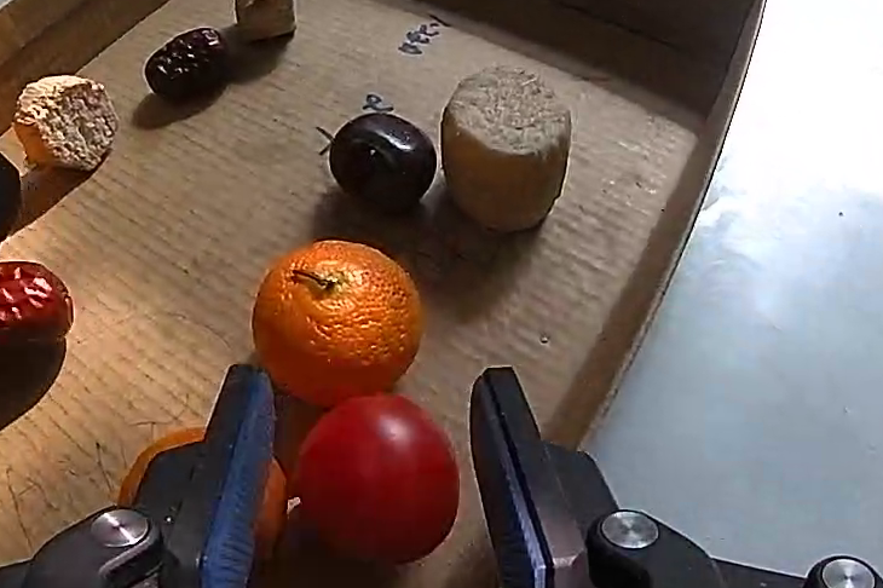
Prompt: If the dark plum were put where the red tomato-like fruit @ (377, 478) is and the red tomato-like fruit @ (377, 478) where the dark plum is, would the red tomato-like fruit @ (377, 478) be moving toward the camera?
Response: No.

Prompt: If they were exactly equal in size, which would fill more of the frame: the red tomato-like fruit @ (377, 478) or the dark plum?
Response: The red tomato-like fruit.

